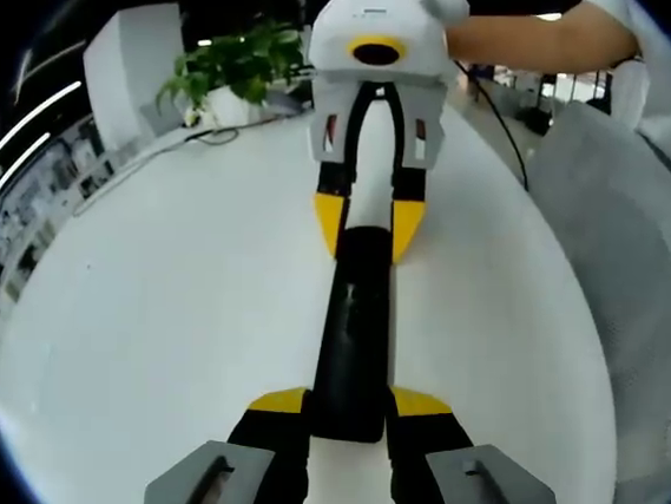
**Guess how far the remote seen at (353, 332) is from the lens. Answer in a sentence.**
I'd estimate 0.129 m.

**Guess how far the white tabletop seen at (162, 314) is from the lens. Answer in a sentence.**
I'd estimate 0.178 m.

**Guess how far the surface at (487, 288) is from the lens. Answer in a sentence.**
I'd estimate 0.163 m.

